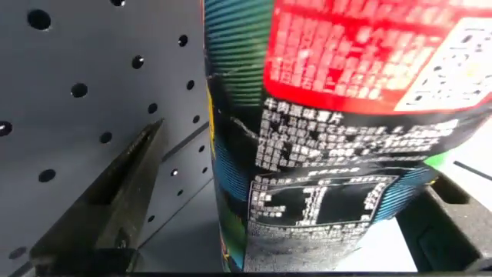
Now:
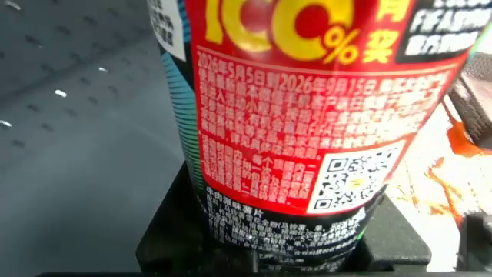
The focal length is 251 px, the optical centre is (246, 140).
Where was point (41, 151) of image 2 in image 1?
[169, 219]
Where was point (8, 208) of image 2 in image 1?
out of view
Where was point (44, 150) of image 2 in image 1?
[172, 218]
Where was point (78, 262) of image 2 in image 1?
out of view
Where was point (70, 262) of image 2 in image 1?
out of view
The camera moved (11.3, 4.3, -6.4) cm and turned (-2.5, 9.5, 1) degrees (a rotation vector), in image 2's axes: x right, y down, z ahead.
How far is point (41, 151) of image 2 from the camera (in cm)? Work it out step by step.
In image 1: (169, 219)
Lens distortion: small
Without the rotation = (169, 219) rotated by (2.5, -9.5, -1) degrees = (123, 214)
Parallax in x = 123 - 41 = 82 px
Pixels from centre = 123 - 246 = -123 px
Depth = (focal length × move right - pixels from centre × move ahead) / parallax = (251 × 11.3 - (-123) × (-6.4)) / 82 = (2836.3 - 787.2) / 82 = 2049.1 / 82 = 25.0 cm
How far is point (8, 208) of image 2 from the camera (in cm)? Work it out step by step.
In image 1: out of view, so can't triangulate
Estimated depth ≈ 20.4 cm
